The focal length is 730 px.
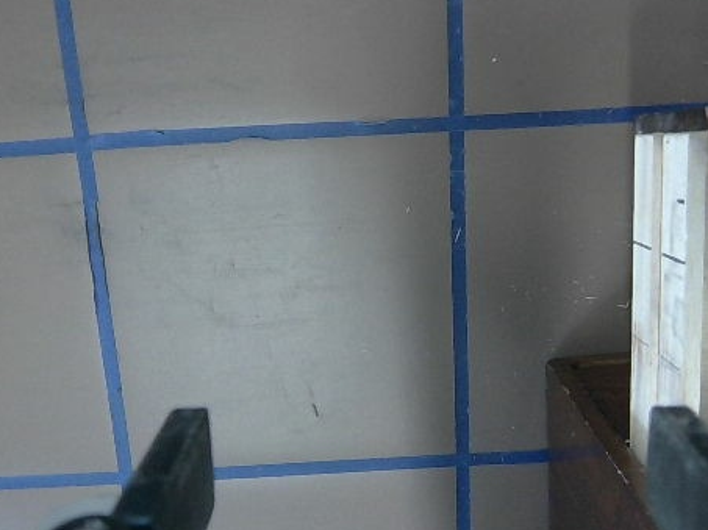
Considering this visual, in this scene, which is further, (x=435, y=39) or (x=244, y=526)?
(x=244, y=526)

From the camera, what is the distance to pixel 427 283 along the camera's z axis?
1.607 feet

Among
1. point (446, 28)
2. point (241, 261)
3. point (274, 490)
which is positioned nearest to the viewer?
point (446, 28)

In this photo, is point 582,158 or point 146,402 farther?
point 146,402

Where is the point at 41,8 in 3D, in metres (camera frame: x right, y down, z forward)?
(-0.191, -0.157, 0.448)

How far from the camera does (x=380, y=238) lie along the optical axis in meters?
0.482

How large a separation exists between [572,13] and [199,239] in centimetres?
27.9

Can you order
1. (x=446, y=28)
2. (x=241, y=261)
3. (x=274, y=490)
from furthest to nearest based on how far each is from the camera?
1. (x=274, y=490)
2. (x=241, y=261)
3. (x=446, y=28)

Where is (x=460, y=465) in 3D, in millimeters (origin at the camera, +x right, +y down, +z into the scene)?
(76, 142, 523)

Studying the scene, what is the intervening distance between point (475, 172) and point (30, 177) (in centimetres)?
28.7

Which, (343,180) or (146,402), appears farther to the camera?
(146,402)

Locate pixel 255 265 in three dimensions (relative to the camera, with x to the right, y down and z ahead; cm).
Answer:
(-6.5, 0.0, 48.7)

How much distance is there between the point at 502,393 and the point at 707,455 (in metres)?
0.396

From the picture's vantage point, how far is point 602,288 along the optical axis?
49.0 cm

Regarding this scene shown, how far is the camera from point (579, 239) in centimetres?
48.2

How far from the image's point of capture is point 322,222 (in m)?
0.480

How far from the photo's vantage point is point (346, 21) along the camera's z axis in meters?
0.448

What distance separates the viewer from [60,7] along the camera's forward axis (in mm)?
447

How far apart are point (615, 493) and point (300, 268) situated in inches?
9.21

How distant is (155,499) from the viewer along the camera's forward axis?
11.4 cm

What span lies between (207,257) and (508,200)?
7.96 inches

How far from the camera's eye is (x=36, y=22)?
45.0cm

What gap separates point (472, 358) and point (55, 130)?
1.023ft
